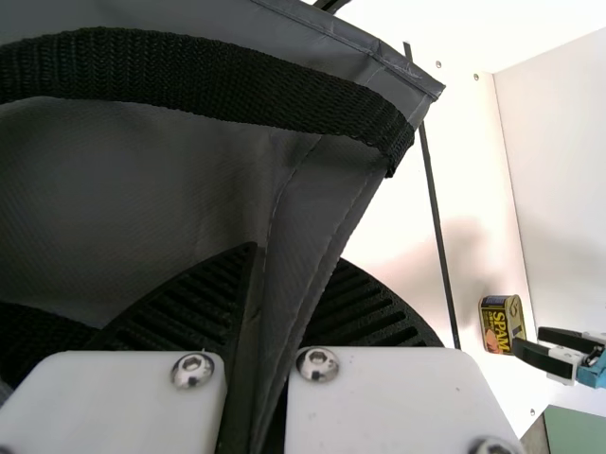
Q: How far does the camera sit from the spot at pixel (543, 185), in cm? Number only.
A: 71
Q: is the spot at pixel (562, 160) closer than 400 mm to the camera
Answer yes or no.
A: no
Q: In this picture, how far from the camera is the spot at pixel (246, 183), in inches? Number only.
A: 8
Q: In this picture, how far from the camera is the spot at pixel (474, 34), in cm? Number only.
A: 60
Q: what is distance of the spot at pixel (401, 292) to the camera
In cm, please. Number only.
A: 50
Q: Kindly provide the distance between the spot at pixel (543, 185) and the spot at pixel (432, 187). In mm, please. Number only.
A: 295
